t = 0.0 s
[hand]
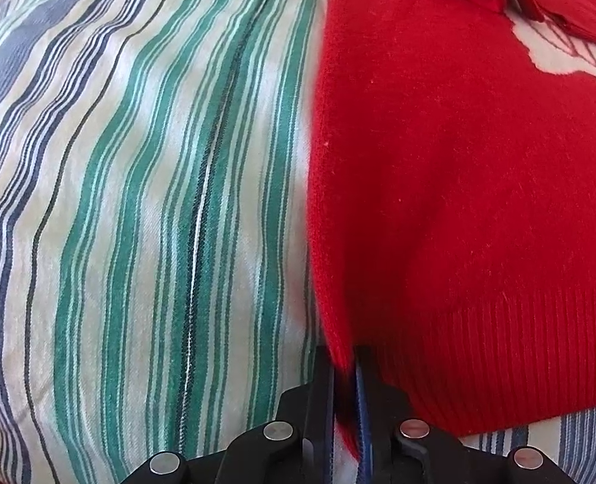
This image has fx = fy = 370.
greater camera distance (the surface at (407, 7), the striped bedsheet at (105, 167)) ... The surface at (407, 7).
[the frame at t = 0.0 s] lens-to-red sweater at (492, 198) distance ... 11.7 cm.
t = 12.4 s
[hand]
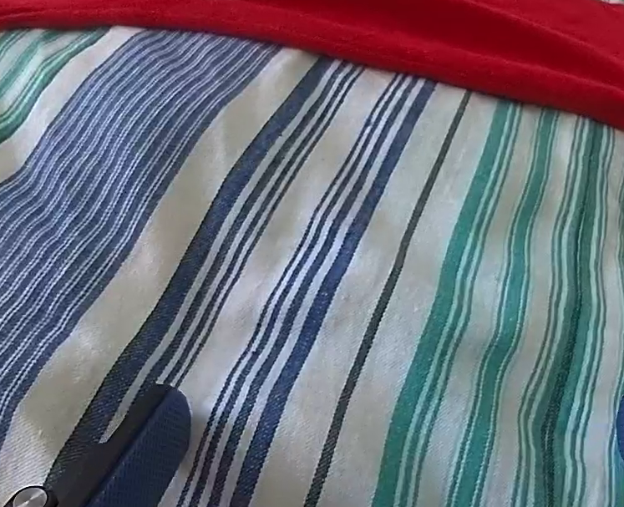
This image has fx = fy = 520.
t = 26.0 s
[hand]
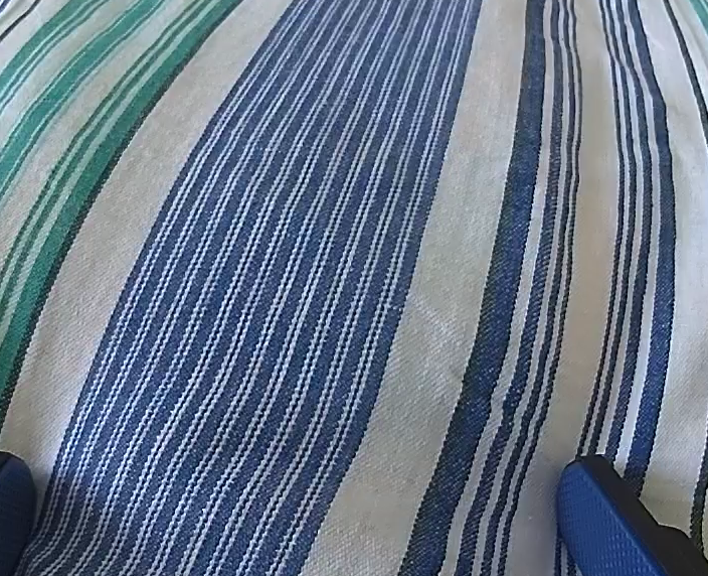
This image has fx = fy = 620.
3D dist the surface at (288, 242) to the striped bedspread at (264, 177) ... 1.7 cm.
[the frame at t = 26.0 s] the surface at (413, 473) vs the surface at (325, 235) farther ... The surface at (325, 235).
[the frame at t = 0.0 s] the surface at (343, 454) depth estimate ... 9.7 cm.
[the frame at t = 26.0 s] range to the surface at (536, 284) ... 11.3 cm.
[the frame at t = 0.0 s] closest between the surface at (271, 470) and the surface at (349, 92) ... The surface at (271, 470).
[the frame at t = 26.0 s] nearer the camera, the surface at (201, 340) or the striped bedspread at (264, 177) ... The surface at (201, 340).
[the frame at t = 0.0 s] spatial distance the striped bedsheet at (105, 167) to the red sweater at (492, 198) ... 14.2 cm.
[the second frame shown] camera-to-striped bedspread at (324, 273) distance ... 14.2 cm.
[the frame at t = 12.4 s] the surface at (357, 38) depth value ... 19.2 cm.
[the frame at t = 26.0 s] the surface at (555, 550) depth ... 8.4 cm.
